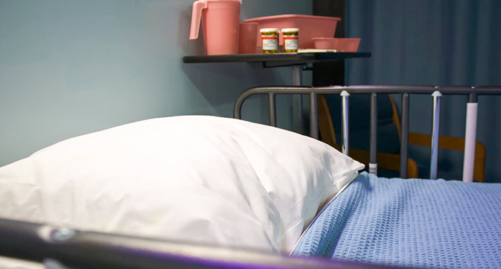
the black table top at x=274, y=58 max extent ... 2.0 ft
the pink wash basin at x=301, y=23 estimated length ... 1.1 ft
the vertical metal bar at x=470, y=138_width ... 0.1 ft
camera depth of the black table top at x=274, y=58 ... 7.1 ft
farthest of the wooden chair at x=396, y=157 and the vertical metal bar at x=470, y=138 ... the wooden chair
